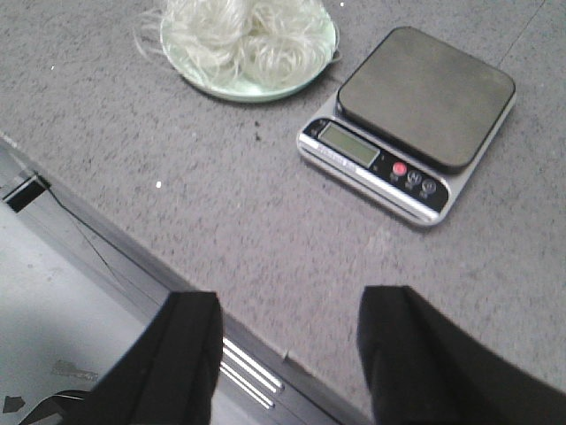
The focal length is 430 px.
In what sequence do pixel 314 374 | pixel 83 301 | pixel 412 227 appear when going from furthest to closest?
pixel 83 301
pixel 412 227
pixel 314 374

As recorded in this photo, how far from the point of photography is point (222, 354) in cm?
11.1

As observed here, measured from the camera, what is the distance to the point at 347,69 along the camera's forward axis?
1.550 ft

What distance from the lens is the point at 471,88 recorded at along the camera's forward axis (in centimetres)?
42.0

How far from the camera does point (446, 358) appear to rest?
0.270 feet

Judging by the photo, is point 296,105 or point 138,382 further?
point 296,105

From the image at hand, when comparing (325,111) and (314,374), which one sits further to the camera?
(325,111)

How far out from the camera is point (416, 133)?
0.390 m

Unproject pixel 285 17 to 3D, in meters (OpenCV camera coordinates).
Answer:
(0.005, -0.180, 0.428)

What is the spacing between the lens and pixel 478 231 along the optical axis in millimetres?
385

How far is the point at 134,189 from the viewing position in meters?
0.382

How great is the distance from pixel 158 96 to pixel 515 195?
0.354 metres

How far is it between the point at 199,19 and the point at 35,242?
1.078m

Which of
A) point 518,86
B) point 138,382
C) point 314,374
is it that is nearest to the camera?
point 138,382

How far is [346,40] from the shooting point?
19.54 inches

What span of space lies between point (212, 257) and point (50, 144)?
187 mm

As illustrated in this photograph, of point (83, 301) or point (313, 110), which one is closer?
point (313, 110)

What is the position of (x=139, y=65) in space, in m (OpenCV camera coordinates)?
(-0.146, -0.141, 0.455)

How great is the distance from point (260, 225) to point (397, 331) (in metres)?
0.281

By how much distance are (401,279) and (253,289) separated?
122mm

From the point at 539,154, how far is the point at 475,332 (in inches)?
7.98

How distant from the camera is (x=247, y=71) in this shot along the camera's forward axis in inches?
16.64

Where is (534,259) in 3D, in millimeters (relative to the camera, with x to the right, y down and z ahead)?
(217, 49, 375)
